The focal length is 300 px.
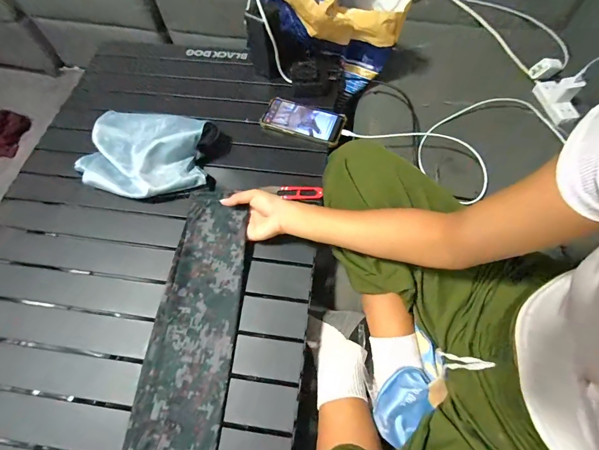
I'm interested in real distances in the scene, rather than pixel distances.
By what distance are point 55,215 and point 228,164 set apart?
320mm

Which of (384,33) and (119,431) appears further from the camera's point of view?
(384,33)

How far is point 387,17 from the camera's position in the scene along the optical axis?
58.1 cm

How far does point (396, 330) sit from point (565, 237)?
0.268 m

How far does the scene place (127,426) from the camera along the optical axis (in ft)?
1.315

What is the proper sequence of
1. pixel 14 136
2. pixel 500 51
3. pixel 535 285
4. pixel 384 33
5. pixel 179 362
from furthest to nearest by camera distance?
pixel 14 136 → pixel 500 51 → pixel 384 33 → pixel 179 362 → pixel 535 285

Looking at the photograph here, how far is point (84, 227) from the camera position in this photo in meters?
0.537

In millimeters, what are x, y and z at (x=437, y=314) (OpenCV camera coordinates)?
(199, 129, 434)

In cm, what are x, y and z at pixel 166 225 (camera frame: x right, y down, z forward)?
(-23.6, 0.2, 53.5)

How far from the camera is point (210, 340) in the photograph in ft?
1.459

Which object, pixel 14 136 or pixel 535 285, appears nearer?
pixel 535 285

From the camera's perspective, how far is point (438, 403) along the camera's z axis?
418mm

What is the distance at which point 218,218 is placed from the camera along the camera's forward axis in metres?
0.510

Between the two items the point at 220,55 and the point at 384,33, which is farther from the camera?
the point at 220,55

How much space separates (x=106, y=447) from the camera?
0.392 m

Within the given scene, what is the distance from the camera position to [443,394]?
16.69 inches

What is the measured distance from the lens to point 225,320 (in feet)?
1.491

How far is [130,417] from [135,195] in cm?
34.2

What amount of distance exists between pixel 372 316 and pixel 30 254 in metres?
0.586

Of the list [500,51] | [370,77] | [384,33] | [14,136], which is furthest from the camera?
[14,136]

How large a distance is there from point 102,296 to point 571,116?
96.0 centimetres

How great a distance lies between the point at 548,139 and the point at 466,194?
0.265m

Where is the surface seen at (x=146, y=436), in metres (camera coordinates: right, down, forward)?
(-0.200, 0.277, 0.395)
